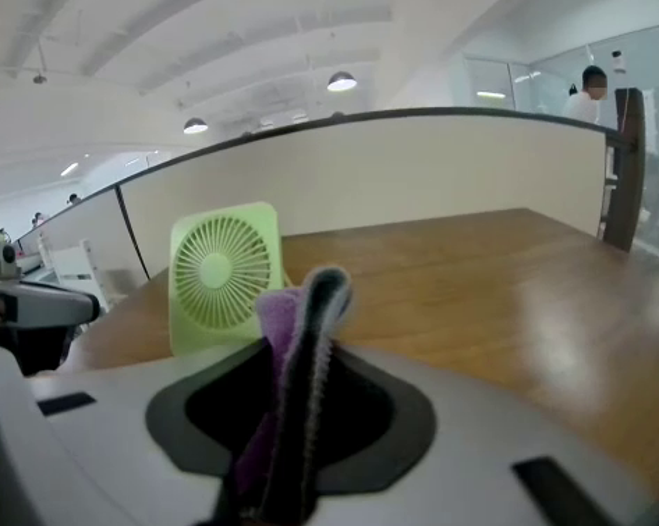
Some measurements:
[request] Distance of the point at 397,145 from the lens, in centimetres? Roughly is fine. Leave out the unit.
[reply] 44
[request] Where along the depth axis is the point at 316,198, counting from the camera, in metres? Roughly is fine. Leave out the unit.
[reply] 0.50
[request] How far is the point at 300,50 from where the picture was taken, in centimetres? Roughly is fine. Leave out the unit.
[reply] 290
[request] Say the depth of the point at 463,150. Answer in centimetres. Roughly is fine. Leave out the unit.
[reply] 44
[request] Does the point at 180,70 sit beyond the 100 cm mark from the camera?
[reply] yes
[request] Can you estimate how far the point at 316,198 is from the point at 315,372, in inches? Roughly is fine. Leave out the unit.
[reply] 18
